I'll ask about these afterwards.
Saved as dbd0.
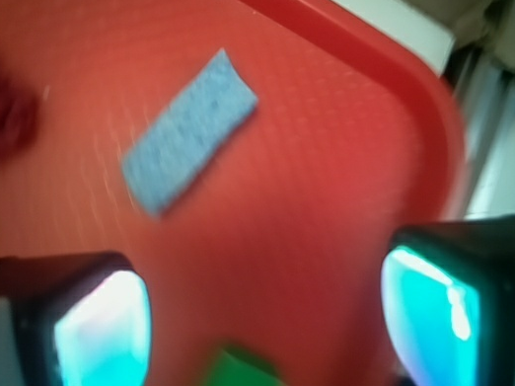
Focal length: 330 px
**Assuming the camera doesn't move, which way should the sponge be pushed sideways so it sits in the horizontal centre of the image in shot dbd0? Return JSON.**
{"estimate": "right"}

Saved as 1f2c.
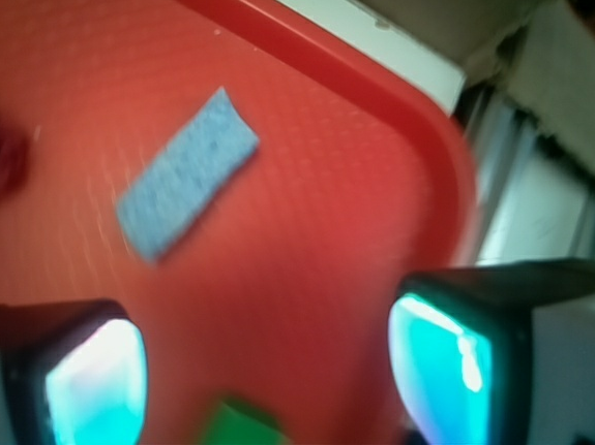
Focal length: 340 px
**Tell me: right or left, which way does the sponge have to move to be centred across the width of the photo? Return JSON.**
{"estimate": "right"}

